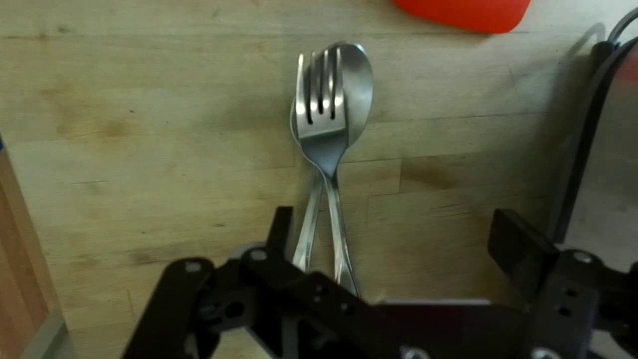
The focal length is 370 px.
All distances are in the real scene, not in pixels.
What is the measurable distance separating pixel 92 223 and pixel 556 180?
0.29 metres

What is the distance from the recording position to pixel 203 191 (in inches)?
8.00

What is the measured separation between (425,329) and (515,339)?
1.9 centimetres

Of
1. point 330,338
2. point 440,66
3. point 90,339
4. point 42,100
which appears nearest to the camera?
point 330,338

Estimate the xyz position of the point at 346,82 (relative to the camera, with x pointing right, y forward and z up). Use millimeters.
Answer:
(12, 178, 48)

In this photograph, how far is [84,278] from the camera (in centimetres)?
20.8

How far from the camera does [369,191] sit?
0.23m

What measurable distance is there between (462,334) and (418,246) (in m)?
0.17

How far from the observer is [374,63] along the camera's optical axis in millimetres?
195

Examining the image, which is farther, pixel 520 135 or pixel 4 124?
pixel 520 135

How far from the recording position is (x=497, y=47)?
20.6 cm

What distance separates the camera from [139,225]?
20.3 centimetres

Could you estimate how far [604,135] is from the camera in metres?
0.17

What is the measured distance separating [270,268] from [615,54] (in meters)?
0.19

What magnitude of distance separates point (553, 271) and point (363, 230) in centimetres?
13.9

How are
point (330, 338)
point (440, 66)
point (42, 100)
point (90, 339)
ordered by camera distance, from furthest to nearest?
point (90, 339) > point (440, 66) > point (42, 100) > point (330, 338)

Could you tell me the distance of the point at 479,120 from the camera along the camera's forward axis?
0.22 meters

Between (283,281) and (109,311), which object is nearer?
(283,281)

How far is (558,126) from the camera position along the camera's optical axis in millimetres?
234

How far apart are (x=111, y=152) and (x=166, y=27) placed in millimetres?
69

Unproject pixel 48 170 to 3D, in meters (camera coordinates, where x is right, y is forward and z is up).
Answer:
(-0.137, 0.183, 0.005)

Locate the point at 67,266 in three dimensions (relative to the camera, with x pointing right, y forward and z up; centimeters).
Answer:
(-14.1, 20.4, -4.8)

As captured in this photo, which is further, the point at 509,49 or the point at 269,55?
the point at 509,49
